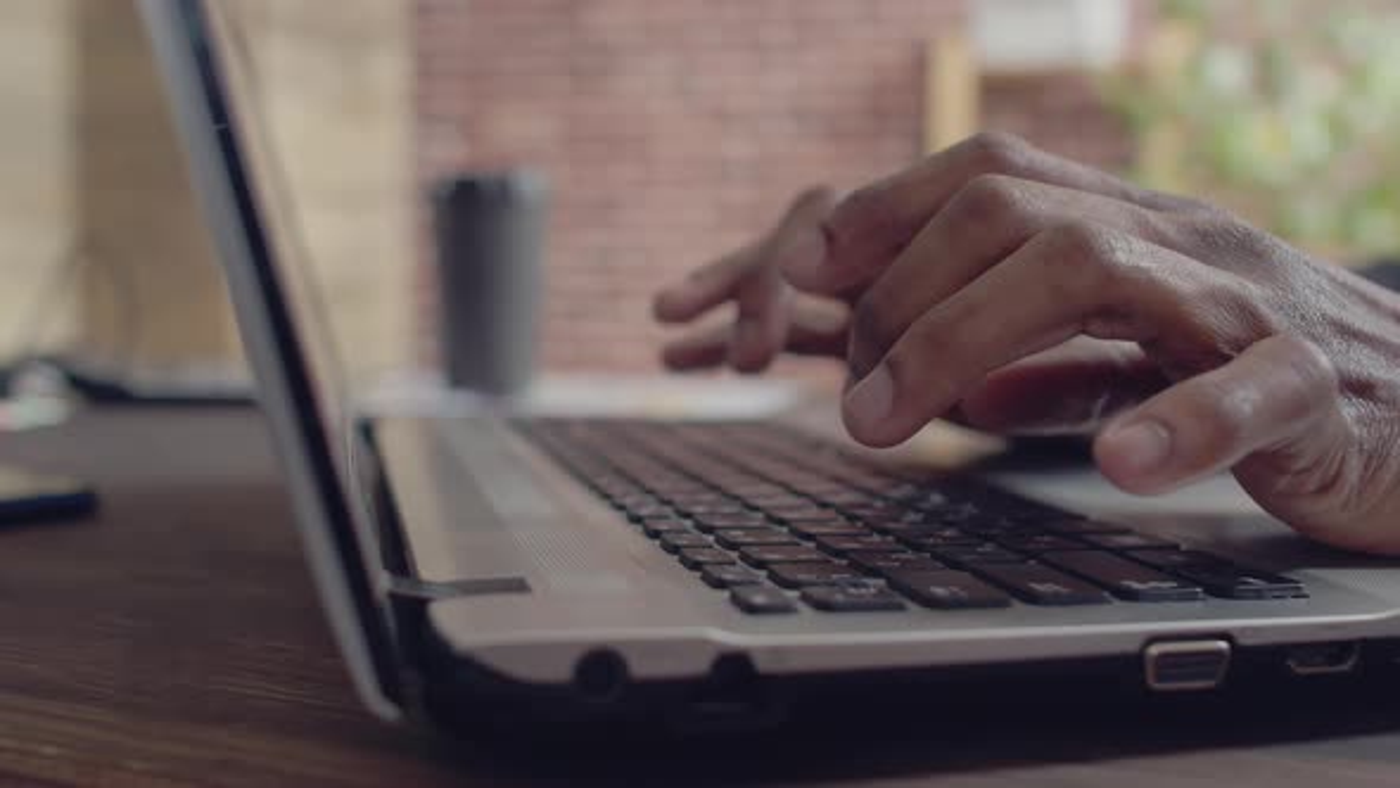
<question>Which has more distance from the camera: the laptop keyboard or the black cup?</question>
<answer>The black cup.</answer>
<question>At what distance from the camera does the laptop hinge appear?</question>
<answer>408 millimetres.</answer>
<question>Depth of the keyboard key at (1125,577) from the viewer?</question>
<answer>431 millimetres.</answer>
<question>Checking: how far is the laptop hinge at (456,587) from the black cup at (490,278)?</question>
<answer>708 millimetres.</answer>
